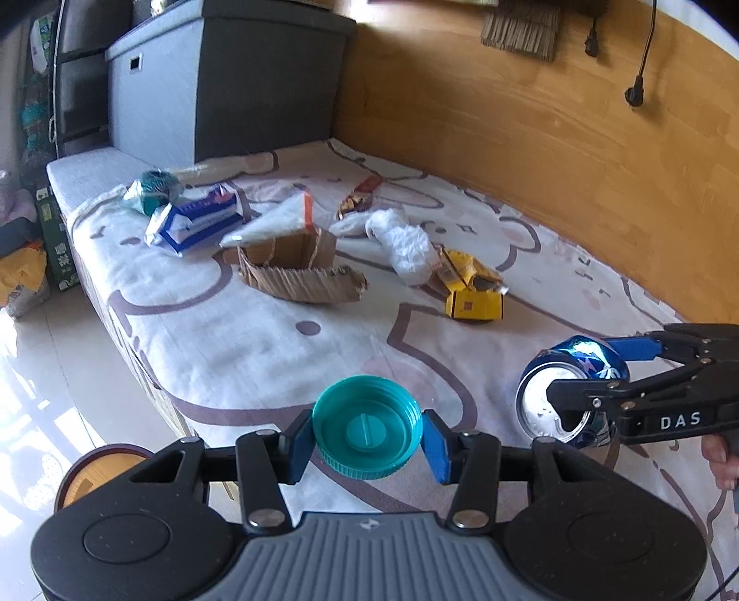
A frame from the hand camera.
<question>Camera-to-spot at <327, 314> range?
Options: 29.5 centimetres | 16.2 centimetres | 53.4 centimetres | 96.9 centimetres</question>
<answer>29.5 centimetres</answer>
<question>Give an estimate of the distance between the spot at <414, 499> and the spot at <393, 579>.
Options: 4.4 centimetres | 15.2 centimetres | 8.2 centimetres | 28.4 centimetres</question>
<answer>15.2 centimetres</answer>
<question>Length of the straight line joining the spot at <157, 490> and the spot at <368, 211>?
Options: 41.4 centimetres | 22.5 centimetres</question>
<answer>41.4 centimetres</answer>
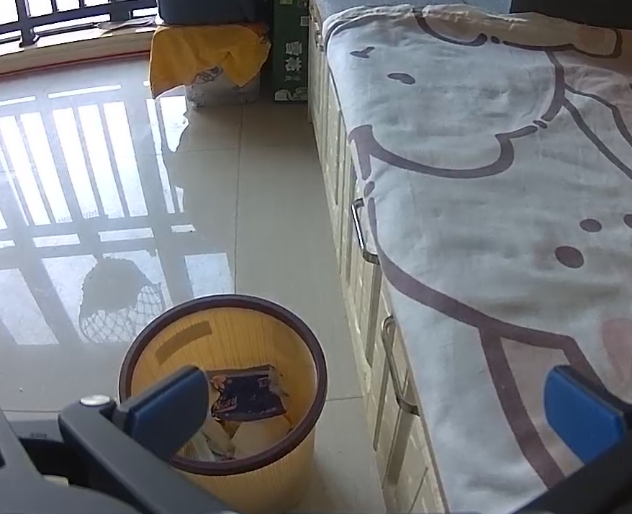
<question>Camera-to-spot at <365, 315> range?
Options: 135.9 centimetres | 264.0 centimetres | 69.9 centimetres</question>
<answer>69.9 centimetres</answer>
<question>Give an estimate of the distance between the spot at <133, 156> and the spot at <365, 315>.
Options: 29.0 centimetres | 98.4 centimetres | 43.5 centimetres | 65.5 centimetres</question>
<answer>98.4 centimetres</answer>
<question>Length of the straight line joining the spot at <521, 344> and the spot at <101, 201>?
Options: 174.2 centimetres | 120.9 centimetres | 58.2 centimetres | 83.9 centimetres</question>
<answer>120.9 centimetres</answer>
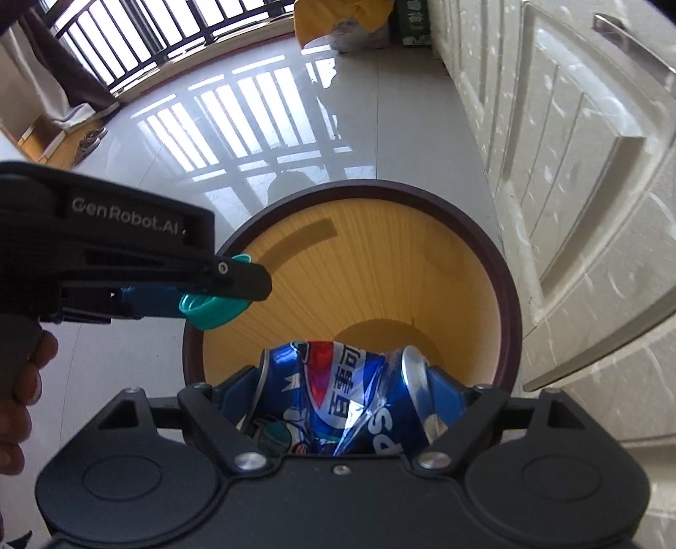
<question>Camera-to-spot at <293, 401> range?
Options: 11.3 centimetres | 5.2 centimetres</question>
<answer>11.3 centimetres</answer>
<question>Give an estimate of the distance between the spot at <356, 100> and the spot at <293, 401>.
Options: 87.4 centimetres | 56.0 centimetres</question>
<answer>87.4 centimetres</answer>
<question>Length of the straight line joining the spot at <524, 218> and the spot at <490, 289>?
Options: 4.2 centimetres | 8.5 centimetres | 35.0 centimetres | 17.3 centimetres</question>
<answer>17.3 centimetres</answer>
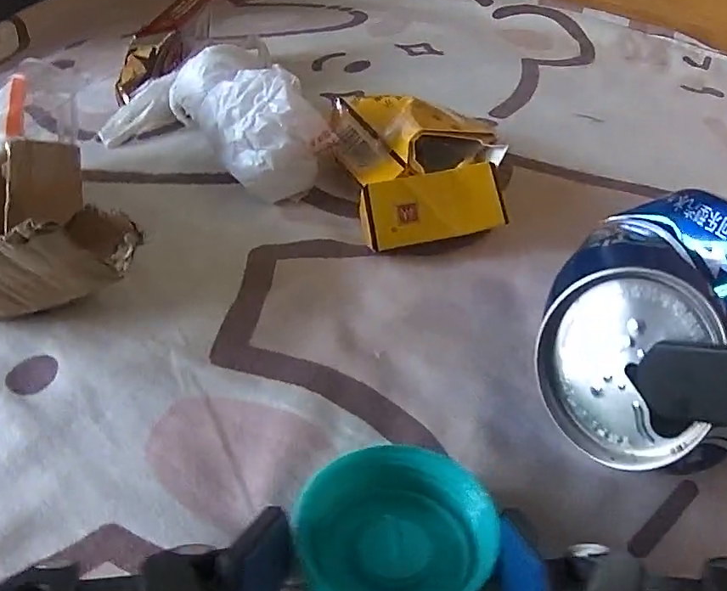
<question>Camera-to-spot at <291, 451> range?
Options: 38.3 centimetres | 17.7 centimetres | 83.0 centimetres</question>
<answer>17.7 centimetres</answer>
<question>Give an estimate of the distance between the spot at <167, 365> and the spot at <291, 451>.
Options: 5.5 centimetres | 3.3 centimetres | 9.0 centimetres | 14.8 centimetres</question>
<answer>5.5 centimetres</answer>
<question>Length of the straight line joining the spot at <2, 57> and the spot at <188, 141>?
Options: 151.2 centimetres | 14.7 centimetres | 32.0 centimetres | 69.5 centimetres</question>
<answer>32.0 centimetres</answer>
